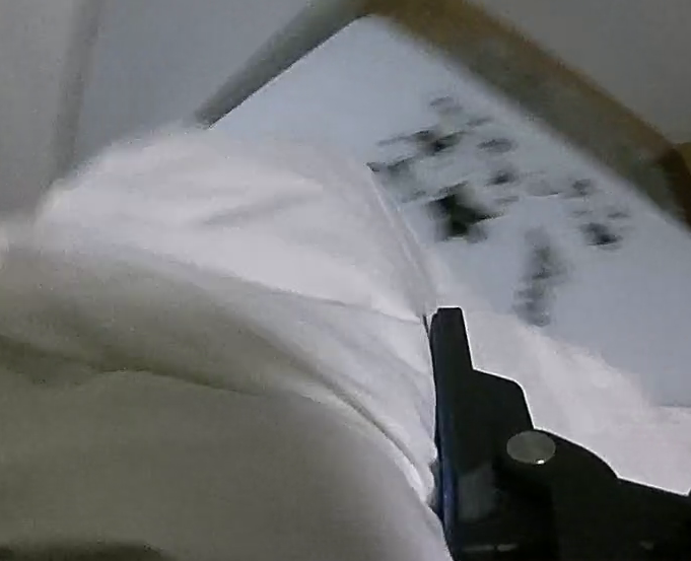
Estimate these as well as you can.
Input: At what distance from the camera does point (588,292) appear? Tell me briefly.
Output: It's 17.4 inches away.
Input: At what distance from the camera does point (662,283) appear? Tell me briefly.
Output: It's 19.4 inches away.
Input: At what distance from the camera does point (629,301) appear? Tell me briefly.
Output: It's 17.9 inches away.
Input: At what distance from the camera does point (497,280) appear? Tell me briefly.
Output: It's 16.0 inches away.
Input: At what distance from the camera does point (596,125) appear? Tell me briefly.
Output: It's 60.5 inches away.
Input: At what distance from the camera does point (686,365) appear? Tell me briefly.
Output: It's 17.2 inches away.
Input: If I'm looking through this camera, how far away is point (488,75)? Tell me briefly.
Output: Somewhere near 56.8 inches.
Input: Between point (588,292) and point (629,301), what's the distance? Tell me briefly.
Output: The distance is about 1.8 inches.
